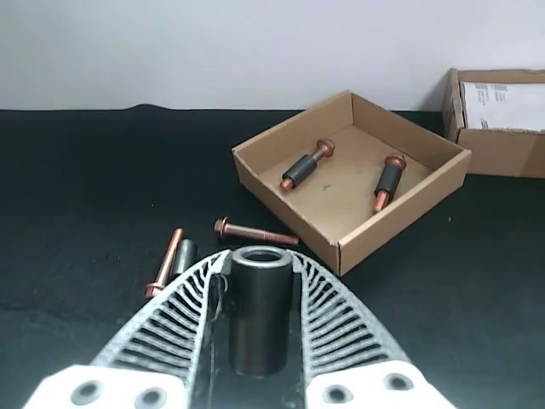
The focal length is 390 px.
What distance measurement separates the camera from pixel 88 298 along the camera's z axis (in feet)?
1.050

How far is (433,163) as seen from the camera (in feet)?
1.192

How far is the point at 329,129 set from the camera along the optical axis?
0.423m

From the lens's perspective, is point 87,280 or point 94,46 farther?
point 94,46

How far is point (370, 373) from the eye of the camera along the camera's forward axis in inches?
3.12

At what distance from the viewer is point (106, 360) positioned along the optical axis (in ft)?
0.275

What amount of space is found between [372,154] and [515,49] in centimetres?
17.1

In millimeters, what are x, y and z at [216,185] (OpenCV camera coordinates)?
(-55, -14, 398)

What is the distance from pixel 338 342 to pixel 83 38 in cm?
50.4

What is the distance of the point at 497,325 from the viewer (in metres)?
0.264

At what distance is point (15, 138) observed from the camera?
519 mm

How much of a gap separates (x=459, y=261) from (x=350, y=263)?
3.31 inches

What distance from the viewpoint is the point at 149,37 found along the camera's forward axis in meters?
0.451

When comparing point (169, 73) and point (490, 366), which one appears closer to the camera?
point (490, 366)

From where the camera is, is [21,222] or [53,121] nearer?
[21,222]

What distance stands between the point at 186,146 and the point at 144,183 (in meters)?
0.070

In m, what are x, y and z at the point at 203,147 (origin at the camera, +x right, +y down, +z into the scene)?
(-0.076, -0.059, 0.449)
